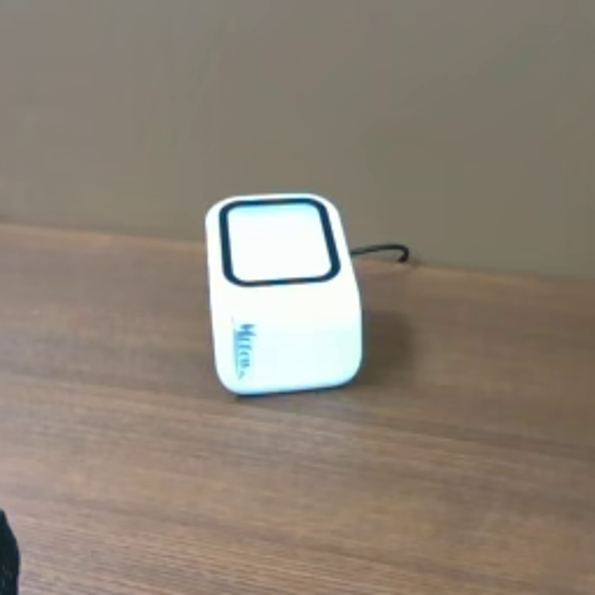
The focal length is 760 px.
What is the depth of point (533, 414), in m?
0.46
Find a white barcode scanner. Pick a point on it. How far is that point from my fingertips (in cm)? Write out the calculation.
Where the fingertips would meet: pixel (380, 558), depth ~ 9.5 cm
White barcode scanner: pixel (283, 285), depth ~ 46.5 cm
Ahead = object depth - fingertip depth = 46.5 - 9.5 = 37.0 cm
Right of the fingertips ~ -6.0 cm
Down from the fingertips ~ -3.1 cm
Total distance = sqrt(ahead**2 + right**2 + down**2) = sqrt(37.0**2 + (-6.0)**2 + (-3.1)**2) = 37.6 cm
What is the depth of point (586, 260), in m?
0.63
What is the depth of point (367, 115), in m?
0.61
